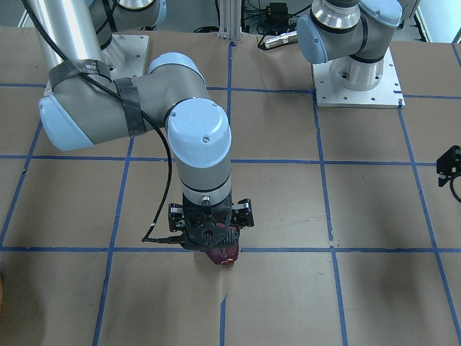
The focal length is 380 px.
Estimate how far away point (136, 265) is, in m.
0.83
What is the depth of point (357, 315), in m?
0.80
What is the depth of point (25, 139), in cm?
98.0
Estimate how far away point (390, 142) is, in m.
1.03
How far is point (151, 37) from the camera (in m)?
1.17
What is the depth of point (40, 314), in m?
0.77
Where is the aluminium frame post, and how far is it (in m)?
(230, 3), 1.089 m
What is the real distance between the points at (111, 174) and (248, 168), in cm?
33.4
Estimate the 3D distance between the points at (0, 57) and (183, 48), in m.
0.52
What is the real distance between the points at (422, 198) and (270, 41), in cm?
64.2
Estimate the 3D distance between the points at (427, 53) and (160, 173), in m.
0.91
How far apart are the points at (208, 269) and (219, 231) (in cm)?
29.0
